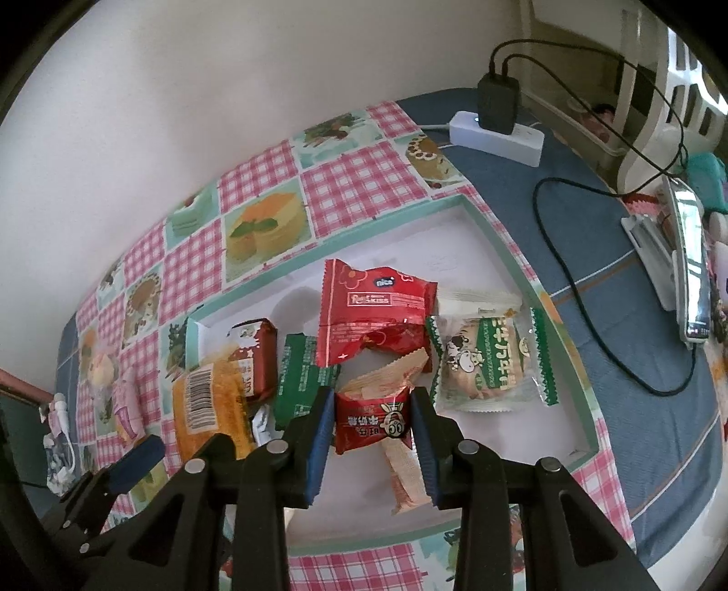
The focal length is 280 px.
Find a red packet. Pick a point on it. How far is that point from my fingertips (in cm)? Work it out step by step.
Where the fingertips would meet: pixel (371, 397), depth ≈ 12.9 cm
Red packet: pixel (375, 308), depth ≈ 17.5 cm
Ahead = object depth − fingertip depth = 17.5 − 12.9 = 4.6 cm
Right of the fingertips ≈ 0.3 cm
Down from the fingertips ≈ -4.4 cm
Distance = √(ahead² + right² + down²) = √(4.6² + 0.3² + (-4.4)²) = 6.4 cm
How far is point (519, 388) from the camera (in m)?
0.141
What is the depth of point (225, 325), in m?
0.260
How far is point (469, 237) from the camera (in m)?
0.226
